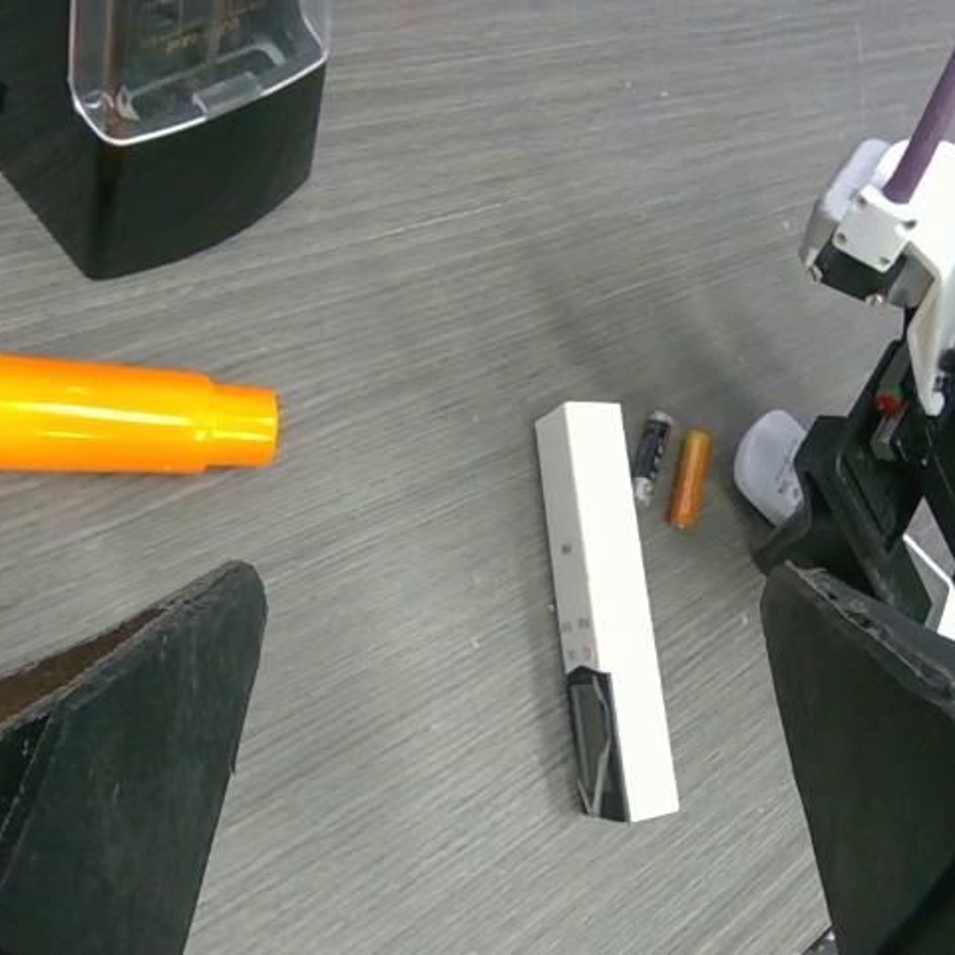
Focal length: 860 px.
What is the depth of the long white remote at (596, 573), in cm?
30.4
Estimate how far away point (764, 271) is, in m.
0.433
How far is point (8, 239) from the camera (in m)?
0.270
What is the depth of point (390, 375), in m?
0.322
